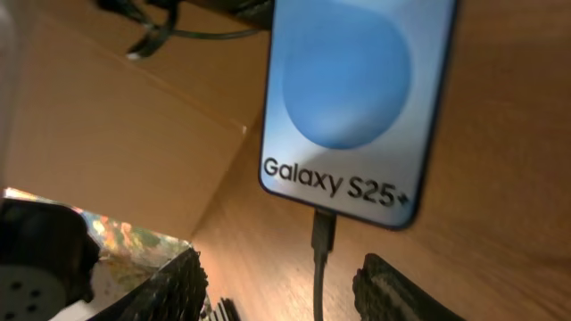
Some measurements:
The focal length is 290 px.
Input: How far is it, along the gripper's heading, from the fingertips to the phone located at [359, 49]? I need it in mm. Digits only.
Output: 50
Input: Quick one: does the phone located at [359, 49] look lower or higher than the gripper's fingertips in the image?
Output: higher
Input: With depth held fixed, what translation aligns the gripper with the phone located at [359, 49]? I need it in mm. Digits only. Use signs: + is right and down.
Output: +30, -63
